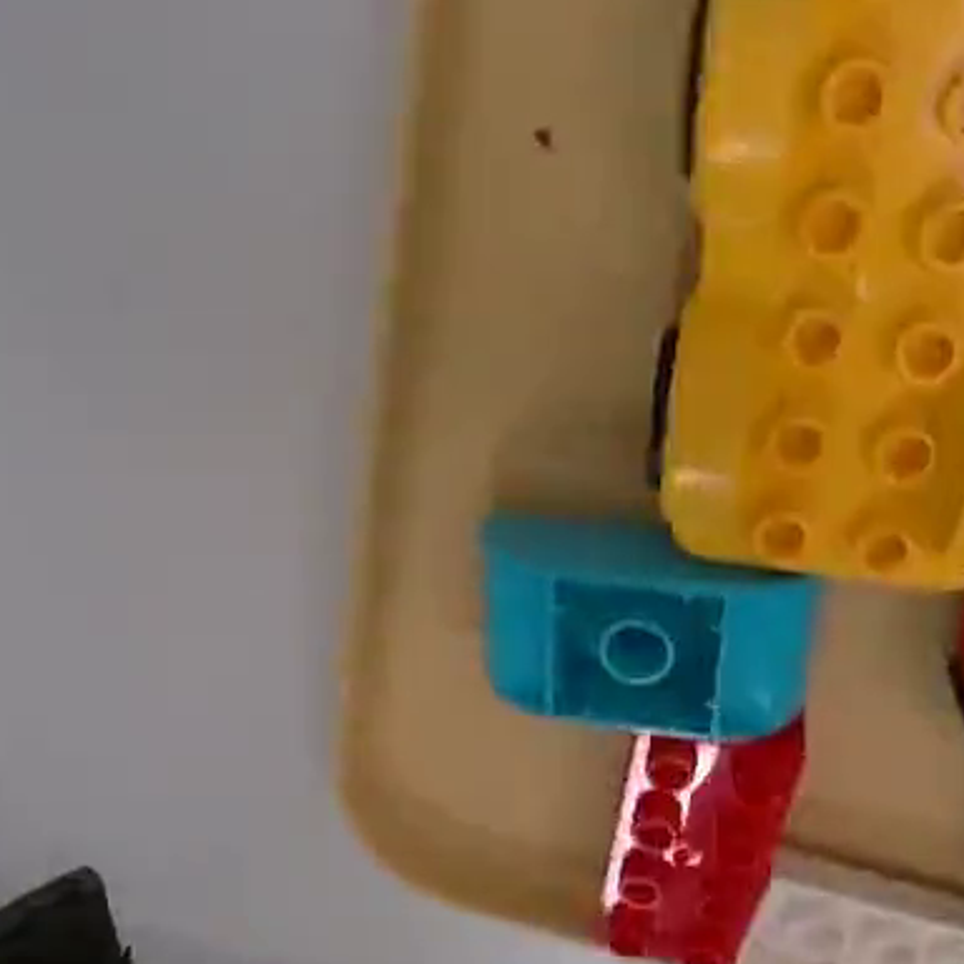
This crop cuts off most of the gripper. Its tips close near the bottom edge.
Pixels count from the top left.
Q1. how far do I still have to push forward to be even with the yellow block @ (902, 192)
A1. 7.3 centimetres.

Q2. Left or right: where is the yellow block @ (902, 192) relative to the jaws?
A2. Right.

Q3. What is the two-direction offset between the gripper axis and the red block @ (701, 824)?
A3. Right: 2.2 centimetres / down: 6.2 centimetres.

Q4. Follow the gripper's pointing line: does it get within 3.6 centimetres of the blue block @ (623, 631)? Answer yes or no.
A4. Yes.

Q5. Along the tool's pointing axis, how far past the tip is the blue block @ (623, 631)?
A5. 8.4 centimetres.

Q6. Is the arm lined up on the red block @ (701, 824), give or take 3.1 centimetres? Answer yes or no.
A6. No.

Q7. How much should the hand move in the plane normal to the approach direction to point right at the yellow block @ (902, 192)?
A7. Right: 4.2 centimetres / up: 6.0 centimetres.

